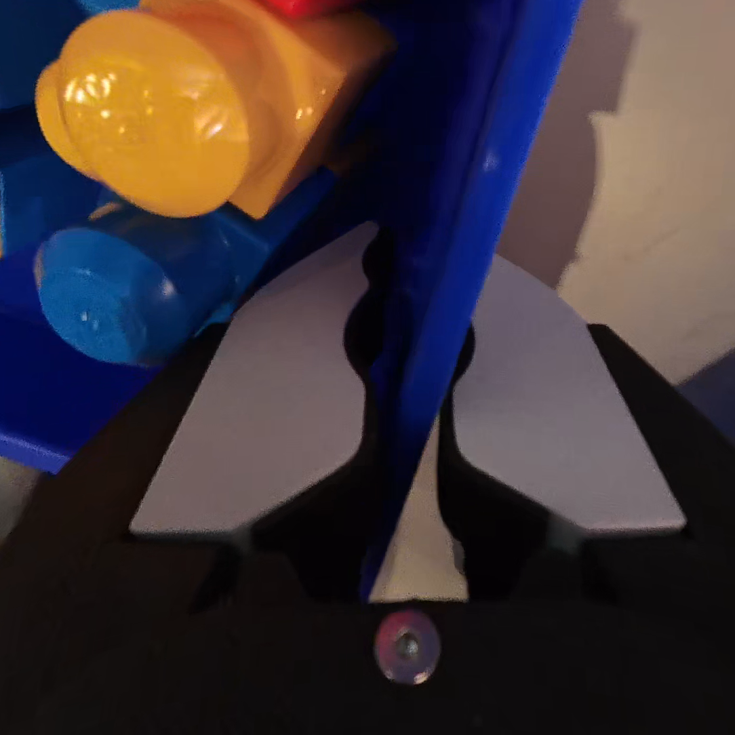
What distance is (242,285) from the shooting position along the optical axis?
10.6 cm

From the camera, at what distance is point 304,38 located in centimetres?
7.4

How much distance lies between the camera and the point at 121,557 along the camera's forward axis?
7.0 cm

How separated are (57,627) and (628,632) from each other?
56 millimetres

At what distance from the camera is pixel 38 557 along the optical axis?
0.230 ft

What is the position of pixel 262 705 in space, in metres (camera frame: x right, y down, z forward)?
(-0.008, 0.027, 0.054)

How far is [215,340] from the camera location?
96mm

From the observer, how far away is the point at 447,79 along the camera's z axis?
0.400 feet

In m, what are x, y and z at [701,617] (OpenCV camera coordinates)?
(0.035, 0.024, 0.059)

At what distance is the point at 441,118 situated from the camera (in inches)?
4.87

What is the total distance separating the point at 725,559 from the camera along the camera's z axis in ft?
0.206

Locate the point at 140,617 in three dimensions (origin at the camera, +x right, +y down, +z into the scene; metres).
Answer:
(-0.022, 0.024, 0.064)

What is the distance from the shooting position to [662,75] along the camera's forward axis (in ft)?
0.405
